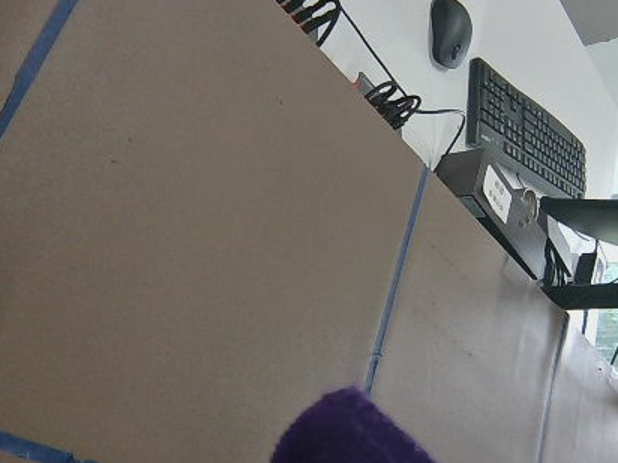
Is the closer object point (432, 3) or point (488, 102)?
point (432, 3)

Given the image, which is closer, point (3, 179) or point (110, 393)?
point (3, 179)

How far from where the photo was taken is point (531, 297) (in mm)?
949

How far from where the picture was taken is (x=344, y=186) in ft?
2.162

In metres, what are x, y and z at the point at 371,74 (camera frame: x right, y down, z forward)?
(0.077, -0.194, 0.859)

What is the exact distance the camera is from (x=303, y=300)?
606 millimetres

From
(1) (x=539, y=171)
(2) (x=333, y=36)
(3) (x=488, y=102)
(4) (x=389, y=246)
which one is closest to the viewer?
(4) (x=389, y=246)

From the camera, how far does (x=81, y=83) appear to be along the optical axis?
466 mm

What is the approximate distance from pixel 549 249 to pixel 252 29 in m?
0.743

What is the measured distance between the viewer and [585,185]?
4.662ft

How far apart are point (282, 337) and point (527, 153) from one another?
74.1cm

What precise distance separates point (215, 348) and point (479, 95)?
69.3 centimetres

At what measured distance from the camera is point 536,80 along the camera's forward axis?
1260 millimetres

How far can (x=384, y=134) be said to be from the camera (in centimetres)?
71.6

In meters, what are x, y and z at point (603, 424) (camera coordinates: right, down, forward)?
(0.487, 0.320, 1.120)

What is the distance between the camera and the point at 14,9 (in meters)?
0.436

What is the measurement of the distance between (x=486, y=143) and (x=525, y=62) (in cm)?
26.4

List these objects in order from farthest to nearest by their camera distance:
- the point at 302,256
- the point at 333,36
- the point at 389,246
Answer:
the point at 333,36 > the point at 389,246 > the point at 302,256

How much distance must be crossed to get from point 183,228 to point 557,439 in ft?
2.330

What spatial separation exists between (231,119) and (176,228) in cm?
10.5

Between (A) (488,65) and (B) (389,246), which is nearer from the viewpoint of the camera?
(B) (389,246)

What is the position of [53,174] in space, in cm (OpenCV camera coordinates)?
(-15.8, -3.5, 44.6)

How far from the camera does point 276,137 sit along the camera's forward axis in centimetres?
59.7
